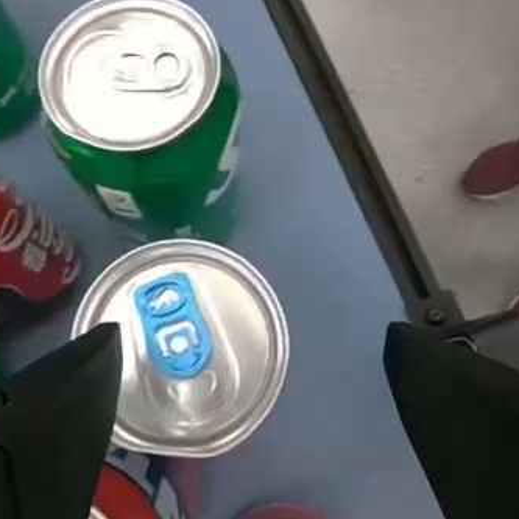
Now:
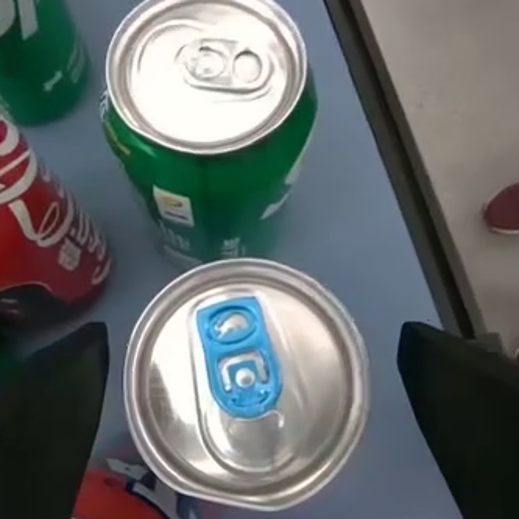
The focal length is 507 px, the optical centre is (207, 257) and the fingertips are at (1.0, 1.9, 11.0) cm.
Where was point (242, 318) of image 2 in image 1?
[173, 292]
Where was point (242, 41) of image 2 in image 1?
[160, 44]
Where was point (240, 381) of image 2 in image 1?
[175, 347]
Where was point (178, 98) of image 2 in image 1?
[108, 102]
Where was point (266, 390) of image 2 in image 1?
[198, 353]
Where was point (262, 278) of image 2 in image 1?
[189, 255]
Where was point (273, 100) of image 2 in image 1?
[194, 95]
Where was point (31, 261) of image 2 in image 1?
out of view
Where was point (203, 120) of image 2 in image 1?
[132, 120]
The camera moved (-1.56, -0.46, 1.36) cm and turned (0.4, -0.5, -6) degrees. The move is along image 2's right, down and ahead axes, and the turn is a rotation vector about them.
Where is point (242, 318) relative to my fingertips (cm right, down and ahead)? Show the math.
Same point in image 1: (173, 292)
Lens distortion: small
With the camera's turn undone = (173, 292) rotated by (-0.4, 0.5, 6) degrees = (174, 292)
Parallax in x = 174 - 242 = -68 px
Pixels from centre = 174 - 207 = -33 px
Depth = (focal length * move right - pixels from centre * move ahead) / parallax = (507 * (-1.56) - (-33) * 1.36) / (-68) = (-790.92 - (-44.88)) / (-68) = -746.04 / (-68) = 11.0 cm
Right of the camera = (x - centre x) * depth / focal length = (242 - 207) * 11.0 / 507 = 0.8 cm
Down from the camera = (y - centre y) * depth / focal length = (318 - 257) * 11.0 / 507 = 1.3 cm
Offset = (right, down, depth) - fingertips = (0.8, 1.3, 11.0) - (1.0, 1.9, 11.0) = (-0.2, -0.6, 0.0) cm
If I closed now, would that point be between the fingertips? yes
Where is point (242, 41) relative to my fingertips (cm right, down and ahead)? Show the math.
Same point in image 1: (160, 44)
Lens distortion: small
With the camera's turn undone = (160, 44) rotated by (-0.4, 0.5, 6) degrees = (187, 45)
Parallax in x = 187 - 242 = -55 px
Pixels from centre = 187 - 207 = -20 px
Depth = (focal length * move right - pixels from centre * move ahead) / parallax = (507 * (-1.56) - (-20) * 1.36) / (-55) = (-790.92 - (-27.2)) / (-55) = -763.72 / (-55) = 13.9 cm
Right of the camera = (x - centre x) * depth / focal length = (242 - 207) * 13.9 / 507 = 1.0 cm
Down from the camera = (y - centre y) * depth / focal length = (41 - 257) * 13.9 / 507 = -5.9 cm
Offset = (right, down, depth) - fingertips = (1.0, -5.9, 13.9) - (1.0, 1.9, 11.0) = (0.0, -7.8, 2.9) cm
If I closed now, would that point be between the fingertips? no
